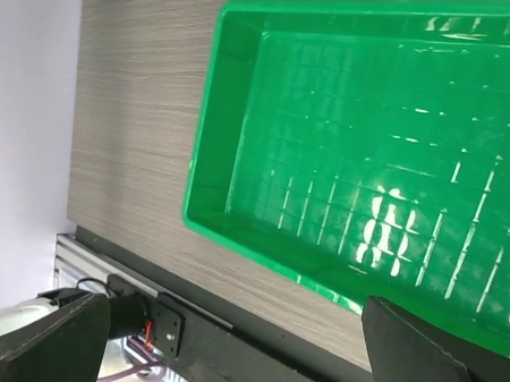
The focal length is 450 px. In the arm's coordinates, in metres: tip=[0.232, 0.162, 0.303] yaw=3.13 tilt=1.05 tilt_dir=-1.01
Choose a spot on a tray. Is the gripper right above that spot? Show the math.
Tray: pixel (409, 146)
Spot straight below the gripper: (482, 257)
Gap right in the picture ≈ -0.062 m
Gap up in the picture ≈ 0.095 m
Picture right, in the arm's axes = (cos(yaw), sin(yaw)) = (cos(3.13), sin(3.13)) = (-1.000, 0.012)
Picture up, in the arm's axes = (-sin(yaw), cos(yaw)) = (-0.012, -1.000)
Move = gap right × picture right + gap up × picture up = -0.062 × (-1.000, 0.012) + 0.095 × (-0.012, -1.000) = (0.061, -0.096) m
New position = tip + move = (0.232, 0.162) + (0.061, -0.096) = (0.293, 0.066) m
Length of the move = √(0.061² + (-0.096)²) = 0.114 m
Lined up (within 0.02 m)? 0.114 ≥ 0.02, so no
